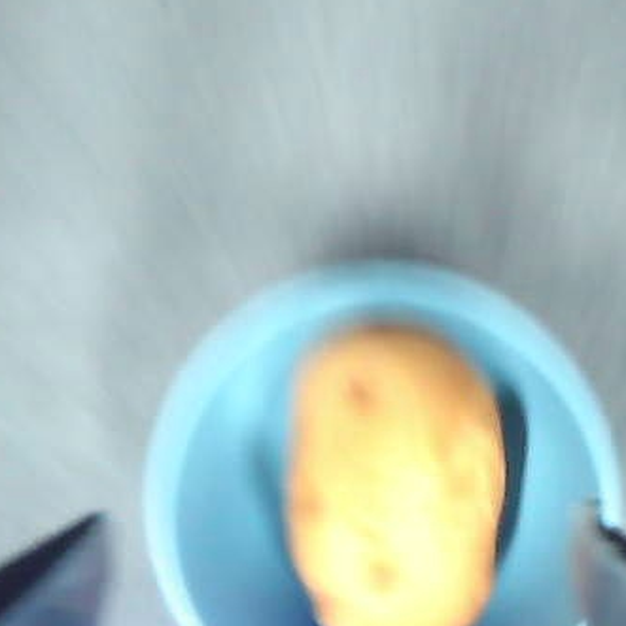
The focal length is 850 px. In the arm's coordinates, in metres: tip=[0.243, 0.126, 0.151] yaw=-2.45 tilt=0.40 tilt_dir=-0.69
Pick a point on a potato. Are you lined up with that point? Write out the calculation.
Potato: pixel (396, 488)
Spot straight below the gripper: (377, 474)
Error right in the picture ≈ 0.005 m
Error up in the picture ≈ -0.003 m
Picture right, in the arm's axes = (cos(yaw), sin(yaw)) = (cos(-2.45), sin(-2.45)) = (-0.770, -0.638)
Picture up, in the arm's axes = (-sin(yaw), cos(yaw)) = (0.638, -0.770)
Move = error right × picture right + error up × picture up = 0.005 × (-0.770, -0.638) + (-0.003) × (0.638, -0.770) = (-0.006, -0.001) m
New position = tip + move = (0.243, 0.126) + (-0.006, -0.001) = (0.237, 0.125) m
Distance to move = √((-0.006)² + (-0.001)²) = 0.006 m
Lined up (within 0.02 m)? 0.006 < 0.02, so yes
